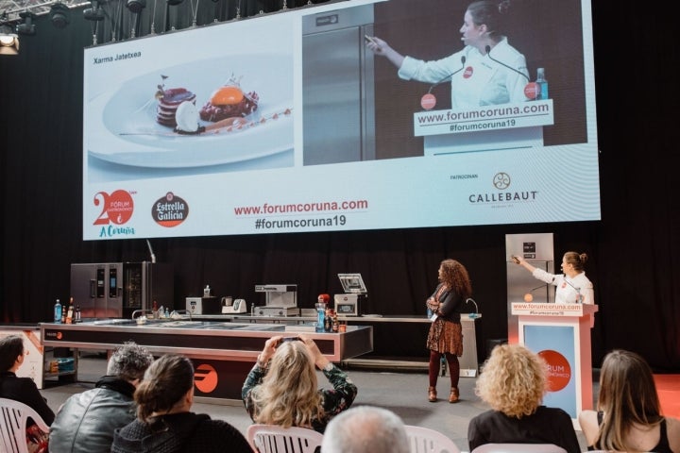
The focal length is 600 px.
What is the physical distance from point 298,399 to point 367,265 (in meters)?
5.21

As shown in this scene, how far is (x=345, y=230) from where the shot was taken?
7082 millimetres

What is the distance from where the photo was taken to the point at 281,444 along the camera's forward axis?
7.28 ft

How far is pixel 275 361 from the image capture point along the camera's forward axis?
2387 mm

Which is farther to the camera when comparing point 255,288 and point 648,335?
point 255,288

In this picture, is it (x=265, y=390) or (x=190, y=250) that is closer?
(x=265, y=390)

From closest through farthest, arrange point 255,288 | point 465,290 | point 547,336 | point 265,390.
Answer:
point 265,390, point 547,336, point 465,290, point 255,288

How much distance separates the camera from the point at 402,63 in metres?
6.66

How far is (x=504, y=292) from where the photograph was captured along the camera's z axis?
6.84 meters

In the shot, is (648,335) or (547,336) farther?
(648,335)

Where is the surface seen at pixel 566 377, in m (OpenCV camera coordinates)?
(1.53, 1.02, 4.07)

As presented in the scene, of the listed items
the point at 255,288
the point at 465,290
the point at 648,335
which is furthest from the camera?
the point at 255,288

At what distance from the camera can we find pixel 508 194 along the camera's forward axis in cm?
609

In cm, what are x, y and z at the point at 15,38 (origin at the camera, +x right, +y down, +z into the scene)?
(-400, -232, 744)

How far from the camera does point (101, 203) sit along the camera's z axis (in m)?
8.14

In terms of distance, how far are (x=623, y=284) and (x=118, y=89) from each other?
673cm

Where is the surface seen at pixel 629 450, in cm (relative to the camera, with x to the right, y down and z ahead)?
(91, 71, 190)

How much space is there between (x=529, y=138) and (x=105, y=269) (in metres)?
5.69

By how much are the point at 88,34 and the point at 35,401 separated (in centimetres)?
810

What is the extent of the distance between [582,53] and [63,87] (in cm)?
767

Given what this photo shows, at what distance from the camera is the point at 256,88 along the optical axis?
24.1ft

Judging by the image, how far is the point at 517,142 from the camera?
20.0ft

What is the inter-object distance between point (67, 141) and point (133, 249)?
2150mm
